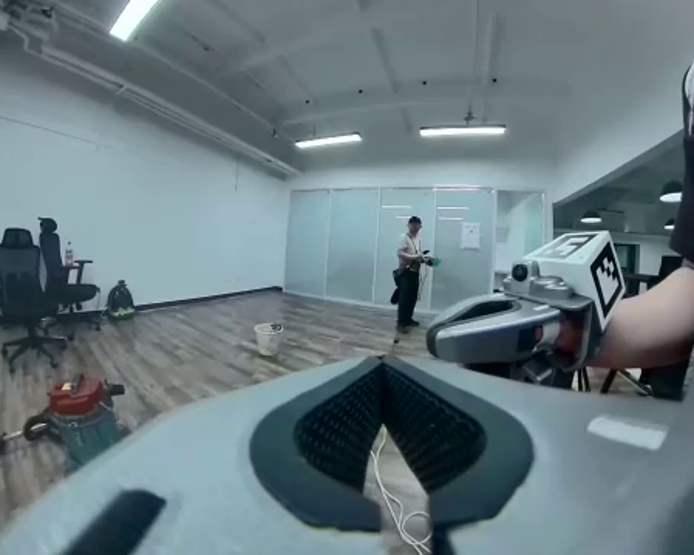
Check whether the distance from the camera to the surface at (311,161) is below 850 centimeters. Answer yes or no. yes
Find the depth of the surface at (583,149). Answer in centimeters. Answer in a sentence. Looking through the camera, the surface at (583,149) is about 193.5 centimeters away.
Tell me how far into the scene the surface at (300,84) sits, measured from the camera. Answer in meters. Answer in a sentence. The surface at (300,84) is at a depth of 3.070 meters.
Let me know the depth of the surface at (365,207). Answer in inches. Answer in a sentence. Measured from the camera, the surface at (365,207) is 174.9 inches away.
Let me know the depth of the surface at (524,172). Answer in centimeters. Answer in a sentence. From where the picture was taken, the surface at (524,172) is about 315.2 centimeters away.
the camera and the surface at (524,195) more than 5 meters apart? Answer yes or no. no
